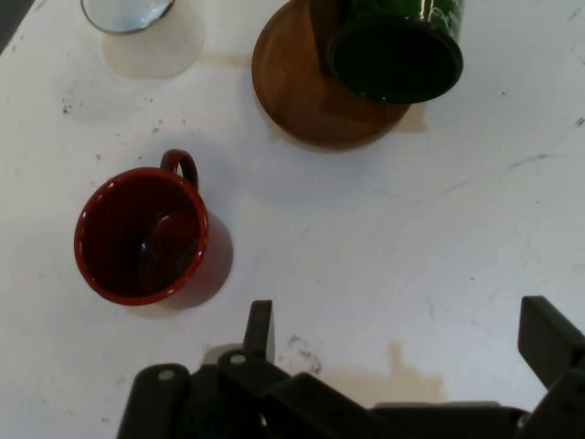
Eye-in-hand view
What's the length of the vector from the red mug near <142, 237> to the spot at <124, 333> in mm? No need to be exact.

82mm

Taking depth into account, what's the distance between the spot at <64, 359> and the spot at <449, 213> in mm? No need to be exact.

340mm

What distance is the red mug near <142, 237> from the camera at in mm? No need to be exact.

480mm

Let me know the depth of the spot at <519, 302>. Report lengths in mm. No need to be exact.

416mm

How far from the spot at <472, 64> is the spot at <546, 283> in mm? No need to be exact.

193mm

